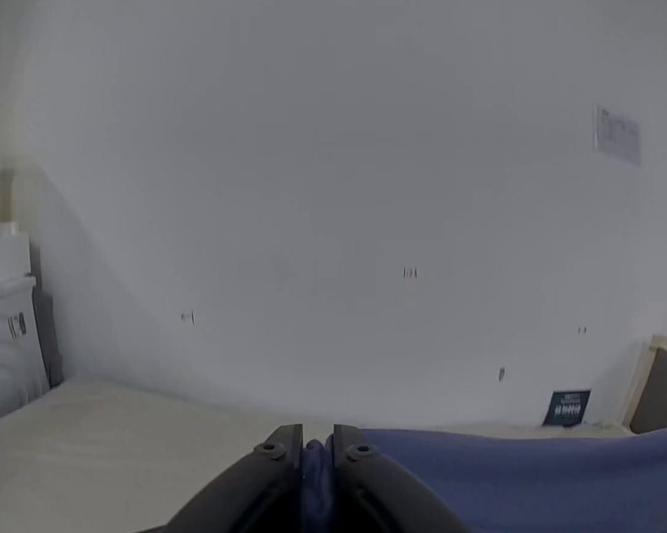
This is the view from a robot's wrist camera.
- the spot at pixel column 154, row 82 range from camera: 86.9 centimetres.
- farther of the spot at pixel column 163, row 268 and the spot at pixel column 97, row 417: The spot at pixel column 163, row 268.
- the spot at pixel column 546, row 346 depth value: 92.3 centimetres.
